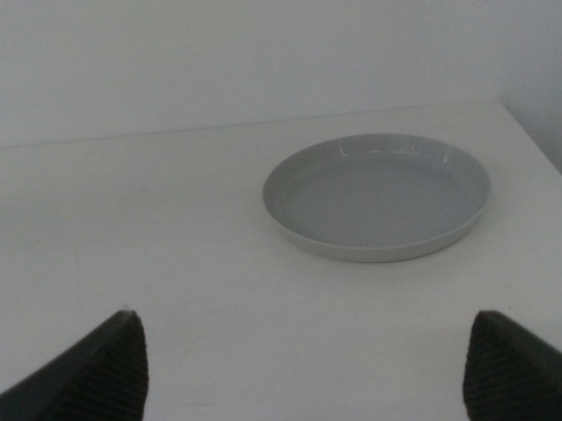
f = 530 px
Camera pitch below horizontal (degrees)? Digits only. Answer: 33
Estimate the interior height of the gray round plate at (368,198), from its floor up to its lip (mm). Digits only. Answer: 17
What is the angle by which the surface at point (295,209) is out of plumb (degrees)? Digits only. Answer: 90
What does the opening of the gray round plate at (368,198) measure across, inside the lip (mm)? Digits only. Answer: 172
